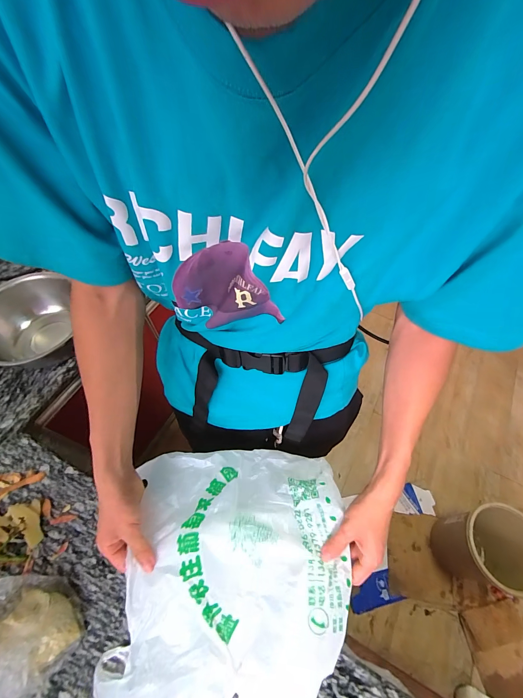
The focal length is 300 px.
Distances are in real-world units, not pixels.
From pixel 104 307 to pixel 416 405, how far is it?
1.279 ft

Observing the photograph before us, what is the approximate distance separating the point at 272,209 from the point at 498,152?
138 mm

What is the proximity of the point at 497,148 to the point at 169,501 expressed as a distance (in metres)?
0.513

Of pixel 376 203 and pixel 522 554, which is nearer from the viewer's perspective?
pixel 376 203

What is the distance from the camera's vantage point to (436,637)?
93.7cm

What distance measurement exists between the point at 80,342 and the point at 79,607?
429mm

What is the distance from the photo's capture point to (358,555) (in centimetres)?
38.9

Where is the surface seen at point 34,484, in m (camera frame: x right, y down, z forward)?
(-0.419, 0.254, 0.548)

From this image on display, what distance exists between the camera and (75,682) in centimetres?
40.5

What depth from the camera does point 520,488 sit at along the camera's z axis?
1203 mm

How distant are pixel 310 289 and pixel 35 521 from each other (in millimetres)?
607

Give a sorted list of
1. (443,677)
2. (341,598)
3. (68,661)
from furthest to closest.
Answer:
1. (443,677)
2. (68,661)
3. (341,598)

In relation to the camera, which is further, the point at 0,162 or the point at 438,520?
the point at 438,520

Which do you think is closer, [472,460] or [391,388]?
[391,388]

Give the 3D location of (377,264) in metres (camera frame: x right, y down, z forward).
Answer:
(0.097, -0.068, 0.250)

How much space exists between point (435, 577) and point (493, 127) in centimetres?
138.6

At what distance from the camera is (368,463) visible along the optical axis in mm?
1260

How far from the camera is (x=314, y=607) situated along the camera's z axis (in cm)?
35.5

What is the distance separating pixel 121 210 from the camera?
24.0 cm

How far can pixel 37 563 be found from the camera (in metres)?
0.485

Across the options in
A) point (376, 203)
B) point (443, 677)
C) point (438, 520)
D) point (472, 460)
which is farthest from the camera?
point (472, 460)

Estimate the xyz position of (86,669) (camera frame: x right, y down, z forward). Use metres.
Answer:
(-0.255, 0.470, 0.413)

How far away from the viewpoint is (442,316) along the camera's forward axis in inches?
12.36
